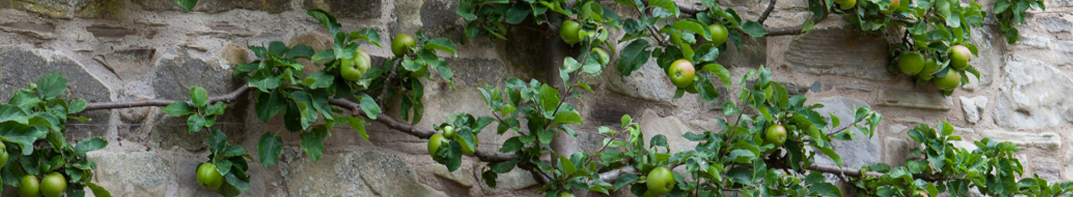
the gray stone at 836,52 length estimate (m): 0.25
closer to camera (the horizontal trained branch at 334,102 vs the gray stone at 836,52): horizontal trained branch
